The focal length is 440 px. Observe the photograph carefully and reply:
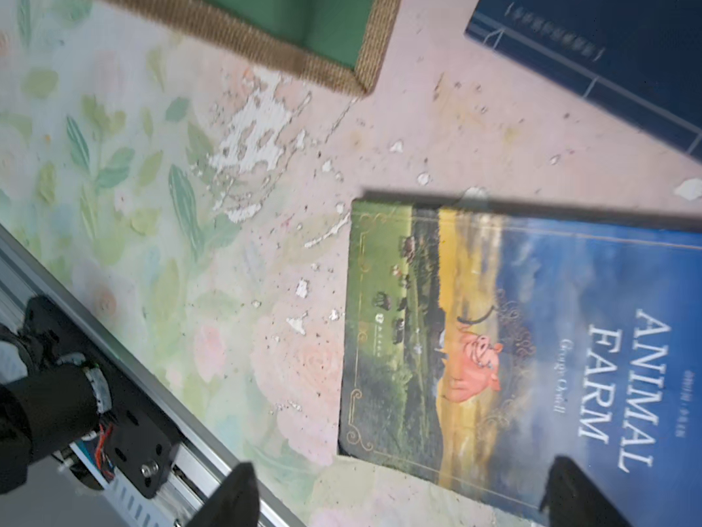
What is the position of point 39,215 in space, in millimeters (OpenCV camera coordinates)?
(-277, -42, 420)

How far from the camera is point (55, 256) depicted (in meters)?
0.417

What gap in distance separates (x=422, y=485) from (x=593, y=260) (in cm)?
16.6

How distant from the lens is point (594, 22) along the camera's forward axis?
177mm

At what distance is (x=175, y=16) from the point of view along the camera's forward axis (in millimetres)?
153

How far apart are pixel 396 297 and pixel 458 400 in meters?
0.063

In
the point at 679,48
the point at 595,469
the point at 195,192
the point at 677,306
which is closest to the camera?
the point at 679,48

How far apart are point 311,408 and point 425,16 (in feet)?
0.783

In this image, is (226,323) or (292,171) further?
(226,323)

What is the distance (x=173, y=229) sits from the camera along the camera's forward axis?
0.340 meters

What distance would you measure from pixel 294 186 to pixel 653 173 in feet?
0.649

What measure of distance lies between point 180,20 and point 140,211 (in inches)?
8.94

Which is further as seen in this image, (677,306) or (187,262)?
(187,262)

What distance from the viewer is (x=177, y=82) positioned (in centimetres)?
31.4

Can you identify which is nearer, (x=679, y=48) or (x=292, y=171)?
(x=679, y=48)

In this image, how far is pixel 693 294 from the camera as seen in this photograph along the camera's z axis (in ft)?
0.602

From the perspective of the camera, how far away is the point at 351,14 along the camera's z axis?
0.222 metres

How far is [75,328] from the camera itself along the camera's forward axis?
1.374 feet

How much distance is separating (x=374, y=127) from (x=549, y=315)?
0.134m

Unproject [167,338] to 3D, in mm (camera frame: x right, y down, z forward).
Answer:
(-141, 53, 365)

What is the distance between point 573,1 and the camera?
0.180m

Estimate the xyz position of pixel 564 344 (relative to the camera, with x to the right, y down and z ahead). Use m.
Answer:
(0.107, 0.037, 0.215)

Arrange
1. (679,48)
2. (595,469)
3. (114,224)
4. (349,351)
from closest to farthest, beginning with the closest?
(679,48) → (595,469) → (349,351) → (114,224)
